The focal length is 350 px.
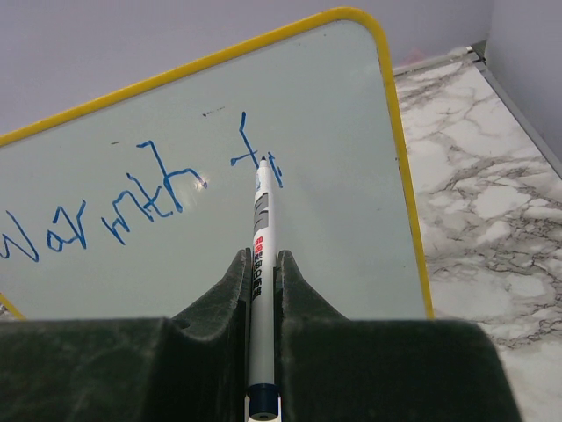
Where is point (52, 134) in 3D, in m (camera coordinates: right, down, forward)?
(-0.150, -0.051, 0.221)

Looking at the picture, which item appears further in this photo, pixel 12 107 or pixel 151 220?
pixel 12 107

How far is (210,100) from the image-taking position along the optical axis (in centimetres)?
21.1

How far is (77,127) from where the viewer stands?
0.719 ft

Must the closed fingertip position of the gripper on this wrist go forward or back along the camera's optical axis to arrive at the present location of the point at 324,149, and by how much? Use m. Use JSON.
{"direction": "forward", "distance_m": 0.073}

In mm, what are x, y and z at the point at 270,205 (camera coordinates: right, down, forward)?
(-6, -4, 162)

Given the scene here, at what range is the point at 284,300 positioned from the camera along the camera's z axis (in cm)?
9.3

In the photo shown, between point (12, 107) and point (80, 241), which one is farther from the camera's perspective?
point (12, 107)

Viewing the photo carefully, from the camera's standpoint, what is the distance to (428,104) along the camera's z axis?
512 millimetres

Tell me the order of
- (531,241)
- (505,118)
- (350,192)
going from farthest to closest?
(505,118), (531,241), (350,192)

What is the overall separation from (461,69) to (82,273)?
581 mm

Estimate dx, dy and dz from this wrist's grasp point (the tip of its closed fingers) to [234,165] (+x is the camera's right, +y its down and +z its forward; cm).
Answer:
(-2.7, -5.1, 8.0)

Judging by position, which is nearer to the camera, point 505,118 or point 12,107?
point 505,118

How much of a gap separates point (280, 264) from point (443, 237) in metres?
0.31

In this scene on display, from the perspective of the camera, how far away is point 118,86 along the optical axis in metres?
0.59

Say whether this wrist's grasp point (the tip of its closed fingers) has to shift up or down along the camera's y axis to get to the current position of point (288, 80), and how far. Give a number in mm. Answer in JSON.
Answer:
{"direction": "up", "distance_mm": 99}

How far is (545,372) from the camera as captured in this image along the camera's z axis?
28.8cm

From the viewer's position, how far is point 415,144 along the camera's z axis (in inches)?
18.64

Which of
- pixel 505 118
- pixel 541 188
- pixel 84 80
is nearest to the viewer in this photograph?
pixel 541 188

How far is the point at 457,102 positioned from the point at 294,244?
39.1 centimetres

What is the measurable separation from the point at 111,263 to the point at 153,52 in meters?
0.41

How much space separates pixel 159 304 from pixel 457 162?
0.39 m

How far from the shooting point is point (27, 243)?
260 millimetres

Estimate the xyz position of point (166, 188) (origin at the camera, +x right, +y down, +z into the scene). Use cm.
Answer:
(-8.1, -1.7, 23.8)

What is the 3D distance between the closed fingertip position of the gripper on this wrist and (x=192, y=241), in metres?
0.13

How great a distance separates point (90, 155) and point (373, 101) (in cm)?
18.6

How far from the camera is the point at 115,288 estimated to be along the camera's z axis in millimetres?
282
